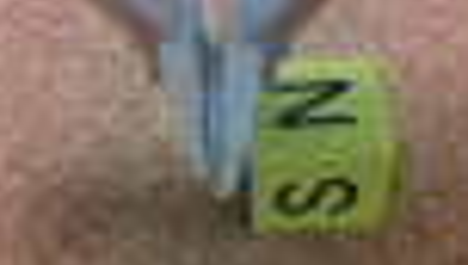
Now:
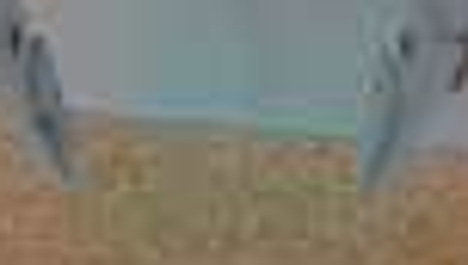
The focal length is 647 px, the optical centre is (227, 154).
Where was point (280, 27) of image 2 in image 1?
out of view
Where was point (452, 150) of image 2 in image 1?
out of view
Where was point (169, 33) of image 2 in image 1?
out of view
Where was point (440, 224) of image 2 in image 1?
out of view
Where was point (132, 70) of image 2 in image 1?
out of view
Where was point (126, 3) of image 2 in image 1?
out of view
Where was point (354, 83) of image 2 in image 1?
out of view
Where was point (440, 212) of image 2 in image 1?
out of view
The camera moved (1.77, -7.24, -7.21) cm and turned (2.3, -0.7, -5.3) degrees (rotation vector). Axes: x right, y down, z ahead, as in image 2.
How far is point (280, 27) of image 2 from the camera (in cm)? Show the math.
Same point in image 1: out of view, so can't triangulate
Depth by eye ≈ 36.7 cm
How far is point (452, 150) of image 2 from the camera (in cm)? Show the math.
Same point in image 1: out of view, so can't triangulate
Depth by eye ≈ 34.8 cm
